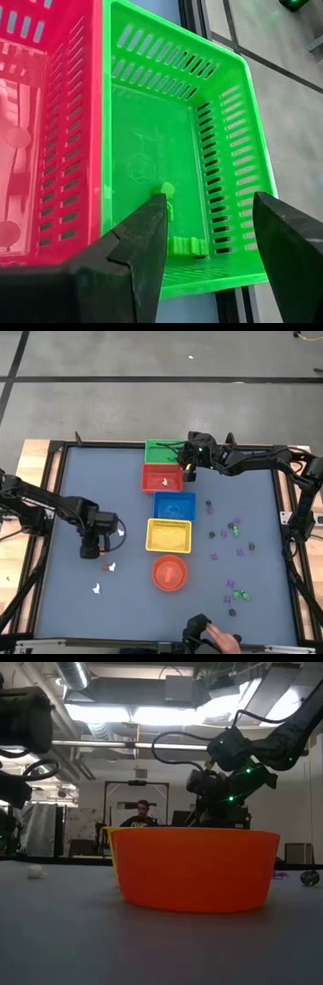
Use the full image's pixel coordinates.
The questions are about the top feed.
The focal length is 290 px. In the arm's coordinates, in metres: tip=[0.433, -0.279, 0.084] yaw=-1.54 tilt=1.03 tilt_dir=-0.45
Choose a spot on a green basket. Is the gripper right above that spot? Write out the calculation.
Green basket: pixel (234, 107)
Where the gripper would land: (112, 248)
Offset right in the picture ≈ 0.063 m
Offset up in the picture ≈ 0.102 m
Picture right, in the arm's axes = (cos(yaw), sin(yaw)) = (cos(-1.54), sin(-1.54)) = (0.031, -1.000)
Picture up, in the arm's axes = (-sin(yaw), cos(yaw)) = (1.000, 0.031)
Move = offset right · picture right + offset up · picture up = 0.063 · (0.031, -1.000) + 0.102 · (1.000, 0.031) = (0.104, -0.060) m
Target = tip + move = (0.433, -0.279) + (0.104, -0.060) = (0.537, -0.339) m
Distance to move = √(0.104² + (-0.060)²) = 0.120 m
Lined up (within 0.02 m)? 0.120 ≥ 0.02, so no
